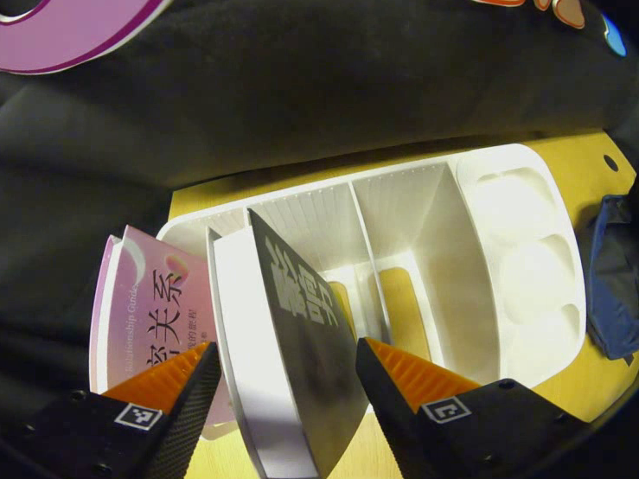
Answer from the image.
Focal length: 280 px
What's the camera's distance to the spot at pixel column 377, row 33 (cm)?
16.6cm
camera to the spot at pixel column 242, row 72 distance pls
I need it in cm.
19.0cm
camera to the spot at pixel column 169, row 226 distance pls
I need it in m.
0.215m
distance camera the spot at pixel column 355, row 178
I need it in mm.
213mm
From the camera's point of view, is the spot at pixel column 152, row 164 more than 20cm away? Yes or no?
Yes
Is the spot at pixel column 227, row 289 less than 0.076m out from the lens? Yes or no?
No
